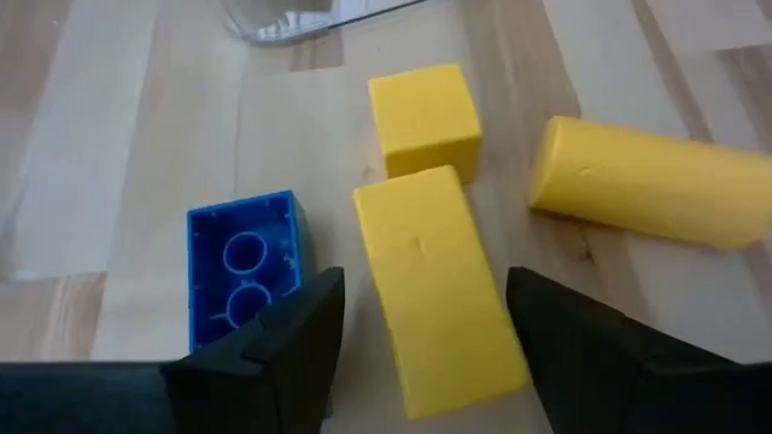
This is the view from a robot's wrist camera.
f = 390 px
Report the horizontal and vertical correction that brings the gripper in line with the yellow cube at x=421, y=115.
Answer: left 0.000 meters, then up 0.045 meters
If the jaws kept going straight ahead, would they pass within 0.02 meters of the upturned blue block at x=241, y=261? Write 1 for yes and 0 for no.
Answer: 0
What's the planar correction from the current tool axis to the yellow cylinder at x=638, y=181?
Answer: right 0.061 meters, then up 0.028 meters
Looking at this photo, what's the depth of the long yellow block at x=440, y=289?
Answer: 0.096 meters
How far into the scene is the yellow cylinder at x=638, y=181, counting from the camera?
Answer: 0.111 meters
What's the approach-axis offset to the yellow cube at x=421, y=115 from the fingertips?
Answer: 0.026 meters
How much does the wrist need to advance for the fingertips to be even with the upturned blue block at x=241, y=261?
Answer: 0.011 meters
